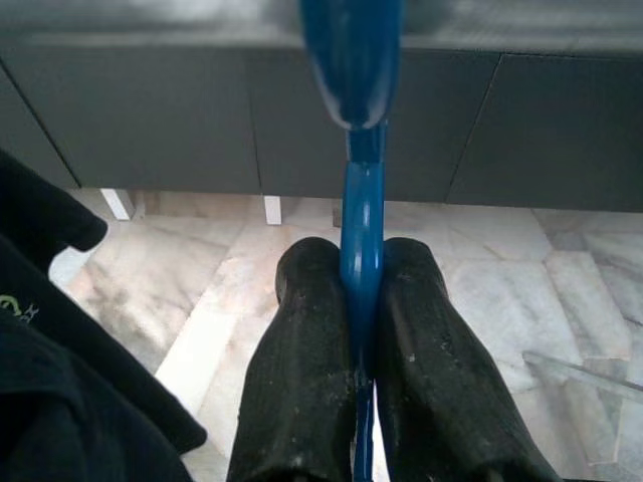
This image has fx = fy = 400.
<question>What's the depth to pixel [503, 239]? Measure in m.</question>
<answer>I'd say 1.039 m.</answer>
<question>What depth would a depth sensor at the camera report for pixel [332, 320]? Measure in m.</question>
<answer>0.069 m.</answer>
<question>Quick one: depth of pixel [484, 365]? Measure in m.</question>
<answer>Estimated at 0.062 m.</answer>
